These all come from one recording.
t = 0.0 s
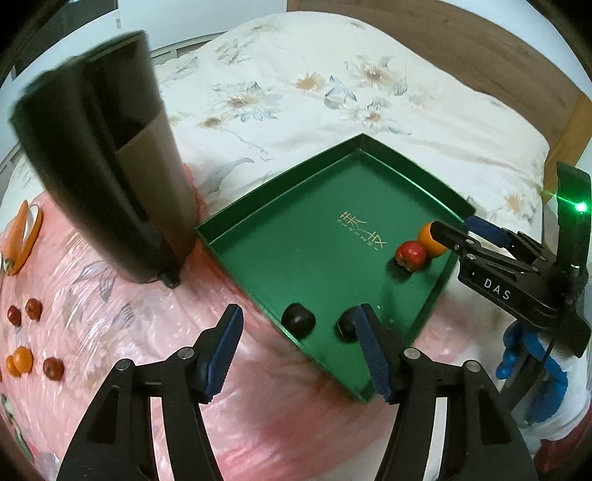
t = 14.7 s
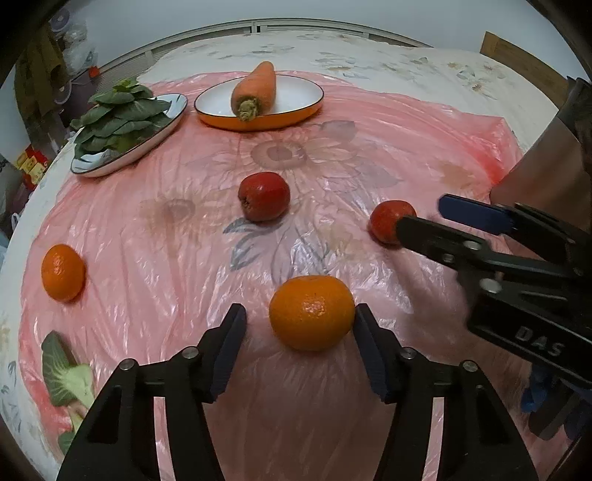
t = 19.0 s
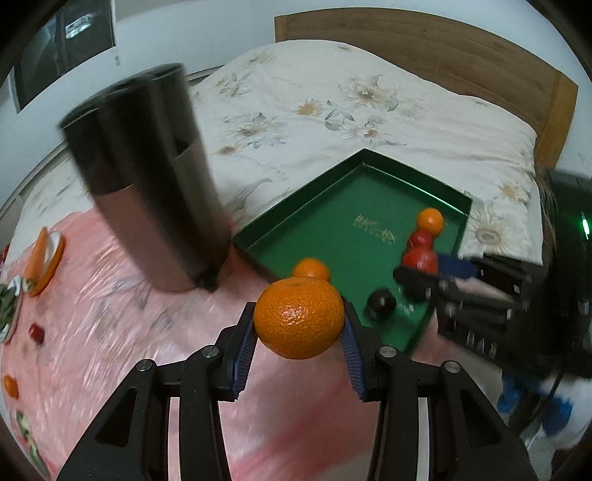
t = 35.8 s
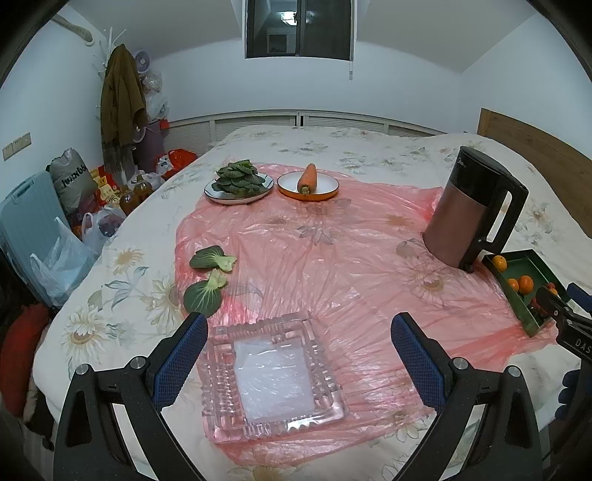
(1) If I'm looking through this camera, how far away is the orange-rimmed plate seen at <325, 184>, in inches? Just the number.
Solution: 24.5
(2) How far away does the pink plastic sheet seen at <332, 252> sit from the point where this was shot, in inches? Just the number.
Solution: 16.1
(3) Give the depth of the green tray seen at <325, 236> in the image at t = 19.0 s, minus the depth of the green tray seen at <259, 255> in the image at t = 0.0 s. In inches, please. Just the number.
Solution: 2.0
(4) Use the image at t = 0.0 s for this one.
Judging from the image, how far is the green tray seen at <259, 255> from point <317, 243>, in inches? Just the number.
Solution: 2.5
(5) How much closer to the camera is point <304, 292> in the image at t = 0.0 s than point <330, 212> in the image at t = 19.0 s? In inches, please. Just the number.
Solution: 3.9
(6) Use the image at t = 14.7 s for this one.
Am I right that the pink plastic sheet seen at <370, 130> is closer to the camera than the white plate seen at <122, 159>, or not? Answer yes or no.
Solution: no
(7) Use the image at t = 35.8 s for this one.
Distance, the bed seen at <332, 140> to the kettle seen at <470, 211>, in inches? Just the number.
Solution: 36.7
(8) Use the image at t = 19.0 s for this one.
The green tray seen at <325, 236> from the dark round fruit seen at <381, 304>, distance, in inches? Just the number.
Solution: 4.6
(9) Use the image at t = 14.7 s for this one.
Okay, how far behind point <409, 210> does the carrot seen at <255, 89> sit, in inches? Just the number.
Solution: 2.2
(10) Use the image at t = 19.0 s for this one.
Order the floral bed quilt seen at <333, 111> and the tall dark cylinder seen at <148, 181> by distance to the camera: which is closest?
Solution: tall dark cylinder
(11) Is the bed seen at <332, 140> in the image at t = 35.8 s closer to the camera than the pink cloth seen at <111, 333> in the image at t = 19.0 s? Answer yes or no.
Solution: no
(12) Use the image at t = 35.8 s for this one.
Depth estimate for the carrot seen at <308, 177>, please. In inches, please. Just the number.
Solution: 22.6
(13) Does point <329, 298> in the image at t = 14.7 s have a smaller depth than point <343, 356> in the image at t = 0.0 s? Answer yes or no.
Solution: yes
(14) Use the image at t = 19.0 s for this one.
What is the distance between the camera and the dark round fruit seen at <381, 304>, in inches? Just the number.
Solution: 7.8
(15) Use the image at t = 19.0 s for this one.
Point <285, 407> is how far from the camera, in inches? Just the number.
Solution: 5.9
